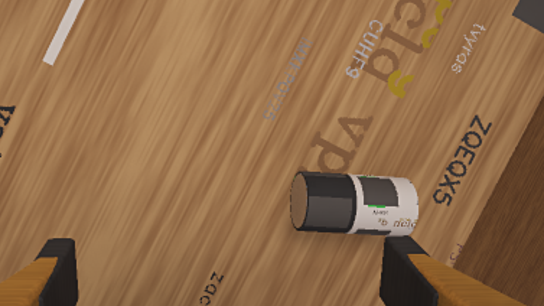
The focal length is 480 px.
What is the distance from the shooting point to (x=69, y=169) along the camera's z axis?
0.253 metres

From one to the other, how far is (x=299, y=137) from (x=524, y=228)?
1291 mm

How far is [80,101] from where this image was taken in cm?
25.0

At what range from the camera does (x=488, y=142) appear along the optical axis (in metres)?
0.311

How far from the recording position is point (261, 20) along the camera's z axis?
0.268 m

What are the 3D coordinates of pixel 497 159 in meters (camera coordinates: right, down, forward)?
(0.135, 0.004, 0.313)

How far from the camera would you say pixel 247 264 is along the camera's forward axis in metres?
0.284

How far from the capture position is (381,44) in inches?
11.29

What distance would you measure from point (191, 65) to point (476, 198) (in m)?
0.192

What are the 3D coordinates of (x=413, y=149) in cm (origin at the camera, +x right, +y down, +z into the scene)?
(8.3, -0.2, 30.0)

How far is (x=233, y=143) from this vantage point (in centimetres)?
27.3

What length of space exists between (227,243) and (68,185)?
9.7 cm

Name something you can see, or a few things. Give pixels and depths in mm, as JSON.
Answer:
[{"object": "battery", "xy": [352, 204], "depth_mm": 259}]

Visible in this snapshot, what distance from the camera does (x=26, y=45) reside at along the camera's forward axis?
23.9 cm
